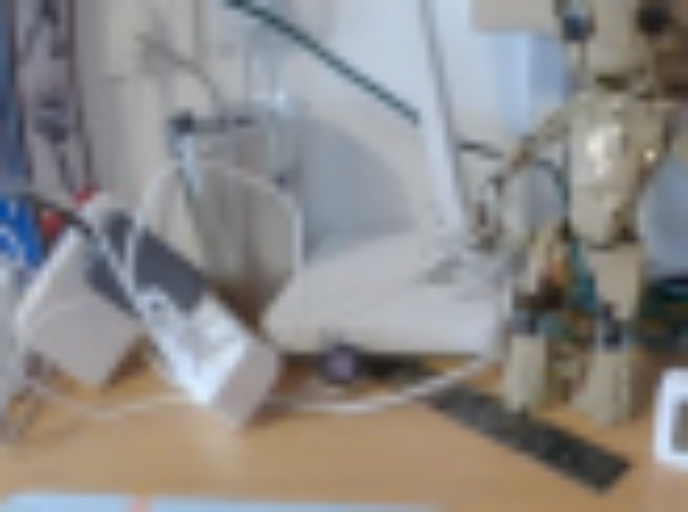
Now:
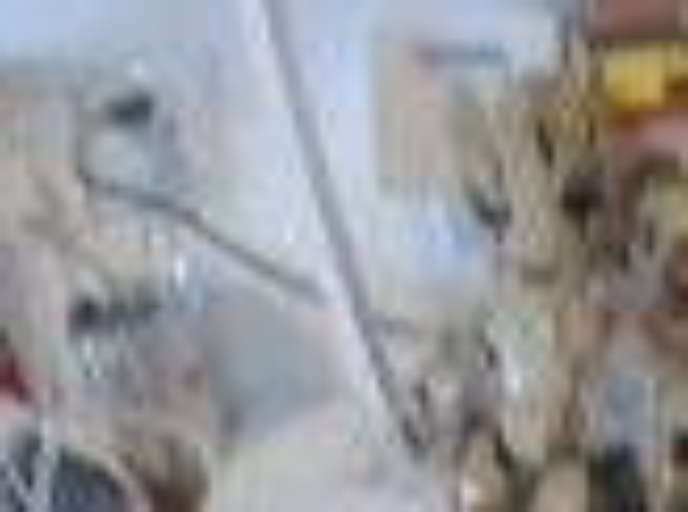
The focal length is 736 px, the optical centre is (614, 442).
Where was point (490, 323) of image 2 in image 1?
[564, 130]
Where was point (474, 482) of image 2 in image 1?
[539, 257]
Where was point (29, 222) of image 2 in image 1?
[135, 57]
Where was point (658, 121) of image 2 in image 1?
out of view
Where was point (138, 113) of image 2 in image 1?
out of view
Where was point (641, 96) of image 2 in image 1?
out of view
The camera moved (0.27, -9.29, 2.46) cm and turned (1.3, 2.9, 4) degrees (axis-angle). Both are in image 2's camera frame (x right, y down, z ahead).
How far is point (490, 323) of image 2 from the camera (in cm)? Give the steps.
Same point in image 1: (564, 130)
Lens distortion: too large to triangulate
Depth by eye ≈ 32.0 cm
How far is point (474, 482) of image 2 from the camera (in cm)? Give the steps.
Same point in image 1: (539, 257)
Lens distortion: small
With the camera's turn undone = (539, 257) rotated by (-1.3, -2.9, -4) degrees = (489, 280)
Disparity in y = 280 - 482 = -202 px
Pixels from centre = 280 - 442 = -162 px
Depth = (focal length · move down - pixels from centre · move ahead) / disparity = (736 · (-9.29) - (-162) · 2.46) / (-202) = (-6837.44 - (-398.52)) / (-202) = -6438.92 / (-202) = 31.9 cm
